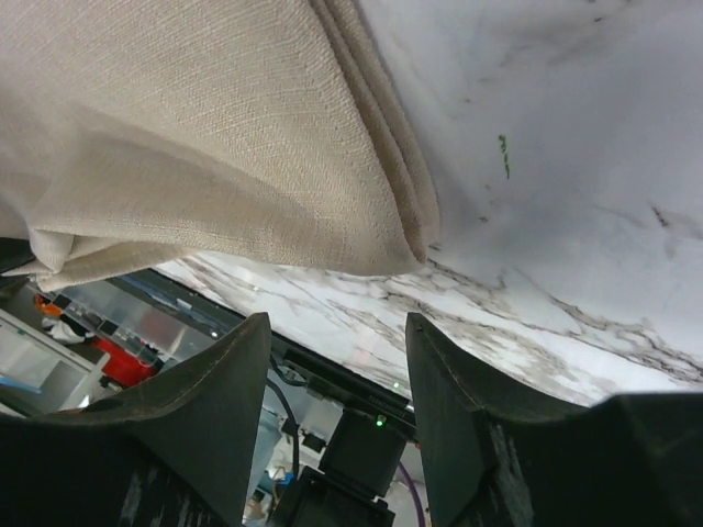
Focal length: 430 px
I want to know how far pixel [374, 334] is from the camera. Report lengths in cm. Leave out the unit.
24.5

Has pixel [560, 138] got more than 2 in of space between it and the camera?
Yes

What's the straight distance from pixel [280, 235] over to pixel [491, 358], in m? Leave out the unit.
0.121

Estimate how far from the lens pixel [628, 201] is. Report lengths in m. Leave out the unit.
0.098

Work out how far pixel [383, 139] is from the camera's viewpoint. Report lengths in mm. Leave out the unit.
111

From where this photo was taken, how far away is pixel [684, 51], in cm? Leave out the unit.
7.0

